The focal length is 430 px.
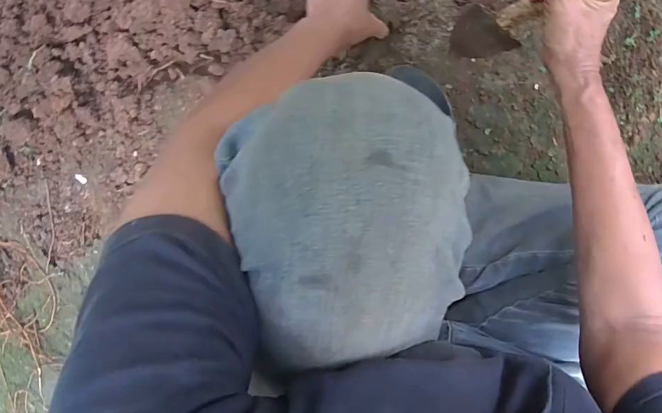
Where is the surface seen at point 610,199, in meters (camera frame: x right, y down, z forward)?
(0.218, -0.007, 0.283)

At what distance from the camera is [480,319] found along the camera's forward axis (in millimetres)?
422

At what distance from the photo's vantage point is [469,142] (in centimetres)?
55.4

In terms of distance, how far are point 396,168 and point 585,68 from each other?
23.7cm

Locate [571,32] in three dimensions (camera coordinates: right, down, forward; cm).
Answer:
(18.5, -13.6, 27.5)

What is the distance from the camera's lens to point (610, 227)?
0.933 ft

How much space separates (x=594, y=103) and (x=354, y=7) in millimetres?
280

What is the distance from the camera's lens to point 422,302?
0.702 ft

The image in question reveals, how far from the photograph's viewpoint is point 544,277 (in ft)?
1.356

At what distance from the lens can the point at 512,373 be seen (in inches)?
8.94

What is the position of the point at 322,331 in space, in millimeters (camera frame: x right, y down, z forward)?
(-4, 60, 200)

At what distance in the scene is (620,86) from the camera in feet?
1.636

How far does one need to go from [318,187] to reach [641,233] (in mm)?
272

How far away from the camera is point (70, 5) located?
51.8cm

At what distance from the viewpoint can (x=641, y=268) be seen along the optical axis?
268 mm
